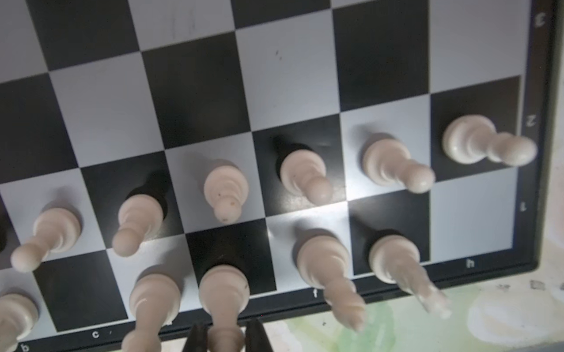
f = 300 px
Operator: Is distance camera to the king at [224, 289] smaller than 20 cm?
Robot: Yep.
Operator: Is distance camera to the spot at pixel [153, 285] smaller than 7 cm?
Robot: Nope.
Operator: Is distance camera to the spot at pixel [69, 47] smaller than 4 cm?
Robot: Nope.
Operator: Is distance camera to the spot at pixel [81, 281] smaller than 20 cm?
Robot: Yep.
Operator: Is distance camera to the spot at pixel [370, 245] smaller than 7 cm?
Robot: Nope.
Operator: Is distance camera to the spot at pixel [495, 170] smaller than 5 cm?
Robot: Nope.
